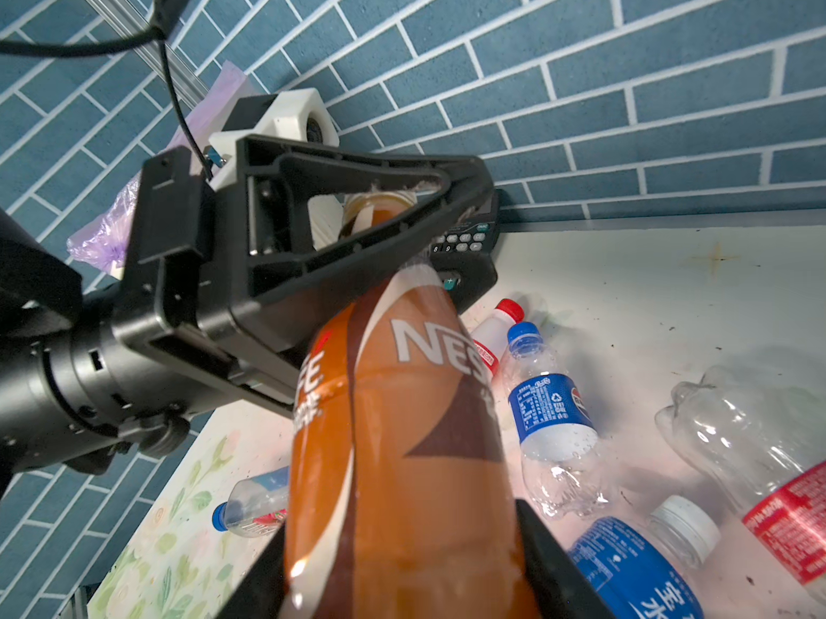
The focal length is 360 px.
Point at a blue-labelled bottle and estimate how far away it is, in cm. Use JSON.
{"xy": [562, 464], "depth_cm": 24.8}
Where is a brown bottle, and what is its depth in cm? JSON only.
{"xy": [402, 524], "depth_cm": 6.4}
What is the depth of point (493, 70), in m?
0.355
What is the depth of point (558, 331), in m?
0.366
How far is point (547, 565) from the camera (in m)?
0.071
